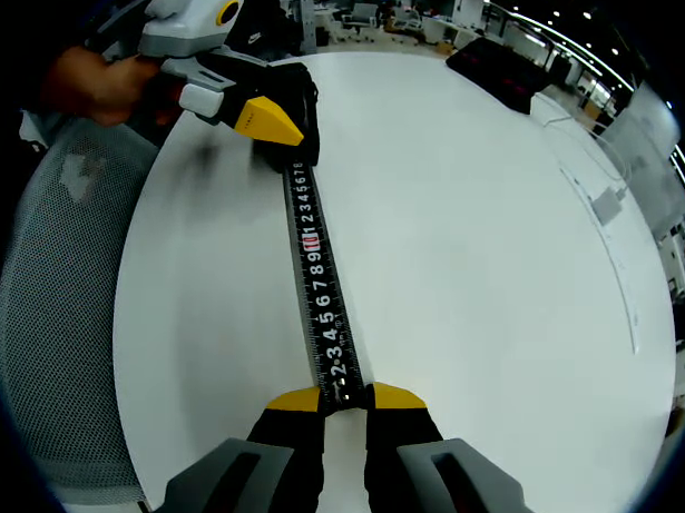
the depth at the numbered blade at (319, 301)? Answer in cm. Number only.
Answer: 12.3
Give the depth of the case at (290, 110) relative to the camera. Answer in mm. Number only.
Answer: 153
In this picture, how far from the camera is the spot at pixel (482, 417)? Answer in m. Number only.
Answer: 0.105
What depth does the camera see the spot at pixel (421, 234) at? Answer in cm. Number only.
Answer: 16.1
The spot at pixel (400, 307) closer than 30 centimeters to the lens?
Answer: Yes.
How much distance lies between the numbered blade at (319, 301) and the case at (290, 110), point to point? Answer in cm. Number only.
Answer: 14.2
